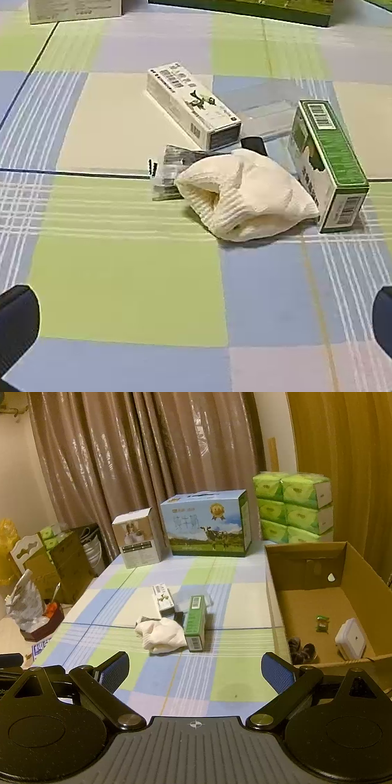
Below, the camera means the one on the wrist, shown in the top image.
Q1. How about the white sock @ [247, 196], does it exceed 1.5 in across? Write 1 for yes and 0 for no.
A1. 1

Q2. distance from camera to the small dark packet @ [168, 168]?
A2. 17.5 in, roughly.

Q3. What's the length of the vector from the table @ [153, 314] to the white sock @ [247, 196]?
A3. Somewhere around 4.5 in.

